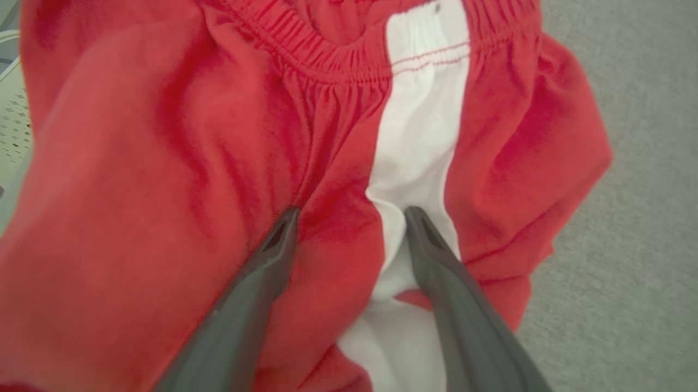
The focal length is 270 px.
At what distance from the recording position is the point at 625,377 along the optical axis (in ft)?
0.308

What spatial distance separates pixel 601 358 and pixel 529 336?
3.1 centimetres

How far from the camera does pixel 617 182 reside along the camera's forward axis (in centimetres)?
9.7

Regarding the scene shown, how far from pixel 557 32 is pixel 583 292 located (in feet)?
0.338

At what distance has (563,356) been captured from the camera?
0.093 metres

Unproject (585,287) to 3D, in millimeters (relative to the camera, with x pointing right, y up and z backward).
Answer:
(88, -30, -94)

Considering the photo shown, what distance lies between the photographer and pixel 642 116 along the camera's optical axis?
0.328ft

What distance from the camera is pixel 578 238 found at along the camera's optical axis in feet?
0.312

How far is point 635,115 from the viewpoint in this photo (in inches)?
3.93

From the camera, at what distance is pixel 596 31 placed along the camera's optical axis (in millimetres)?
102

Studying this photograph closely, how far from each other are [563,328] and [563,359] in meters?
0.012

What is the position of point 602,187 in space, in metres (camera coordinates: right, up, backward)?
(0.097, 0.007, -0.097)

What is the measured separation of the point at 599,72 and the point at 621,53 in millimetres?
16

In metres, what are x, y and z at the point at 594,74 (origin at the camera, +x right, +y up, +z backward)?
(0.098, 0.053, -0.100)

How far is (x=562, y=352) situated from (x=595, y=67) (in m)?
0.113

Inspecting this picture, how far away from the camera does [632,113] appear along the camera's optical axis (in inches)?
3.93

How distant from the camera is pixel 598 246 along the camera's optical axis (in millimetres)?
95
